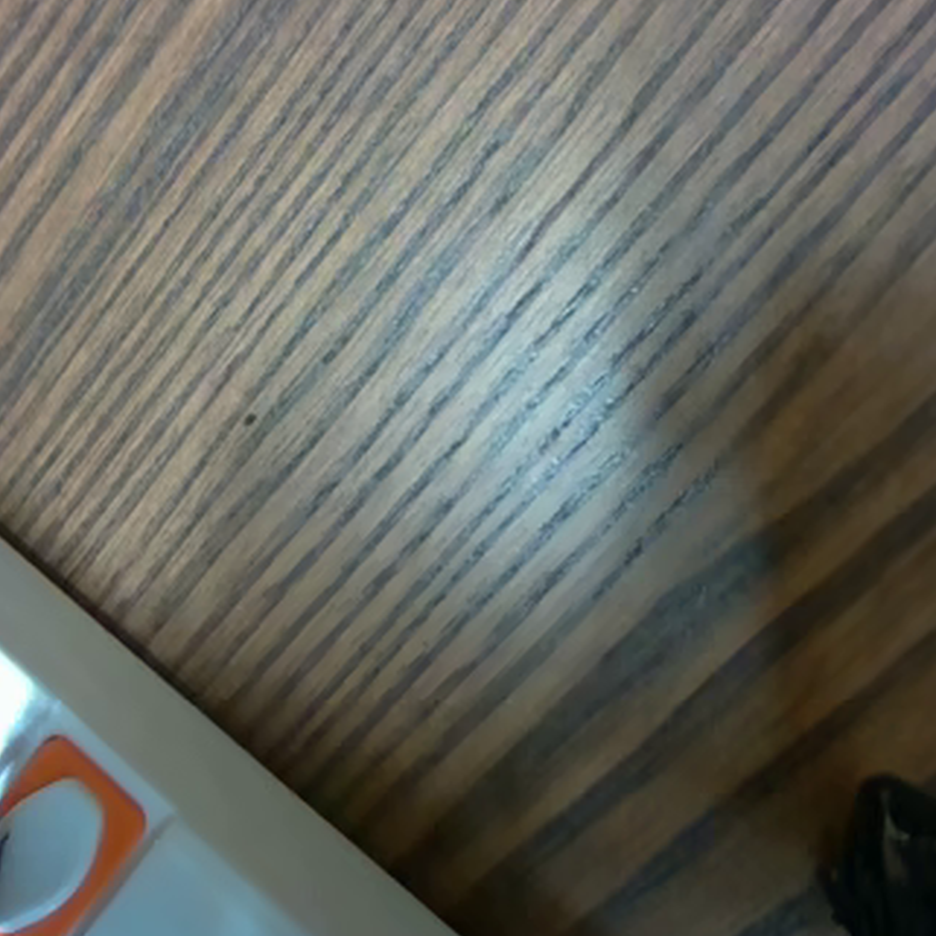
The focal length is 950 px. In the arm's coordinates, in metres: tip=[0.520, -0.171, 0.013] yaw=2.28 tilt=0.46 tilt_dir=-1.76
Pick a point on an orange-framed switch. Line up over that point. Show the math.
Orange-framed switch: pixel (62, 835)
Spot straight below the gripper: (469, 759)
Error right in the image ≈ -0.041 m
Error up in the image ≈ -0.006 m
Image right, in the arm's axes = (cos(yaw), sin(yaw)) = (cos(2.28), sin(2.28)) = (-0.651, 0.759)
Image up, in the arm's axes = (-sin(yaw), cos(yaw)) = (-0.759, -0.651)
Move = error right × image right + error up × image up = -0.041 × (-0.651, 0.759) + (-0.006) × (-0.759, -0.651) = (0.031, -0.027) m
New position = tip + move = (0.520, -0.171) + (0.031, -0.027) = (0.551, -0.198) m
Distance to move = √(0.031² + (-0.027)²) = 0.041 m
Lined up already (within 0.02 m)? 0.041 ≥ 0.02, so no
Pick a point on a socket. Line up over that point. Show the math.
Socket: pixel (202, 931)
Spot straight below the gripper: (469, 759)
Error right in the image ≈ -0.024 m
Error up in the image ≈ -0.014 m
Image right, in the arm's axes = (cos(yaw), sin(yaw)) = (cos(2.28), sin(2.28)) = (-0.651, 0.759)
Image up, in the arm's axes = (-sin(yaw), cos(yaw)) = (-0.759, -0.651)
Move = error right × image right + error up × image up = -0.024 × (-0.651, 0.759) + (-0.014) × (-0.759, -0.651) = (0.026, -0.009) m
New position = tip + move = (0.520, -0.171) + (0.026, -0.009) = (0.546, -0.180) m
Distance to move = √(0.026² + (-0.009)²) = 0.028 m
Lined up already (within 0.02 m)? 0.028 ≥ 0.02, so no
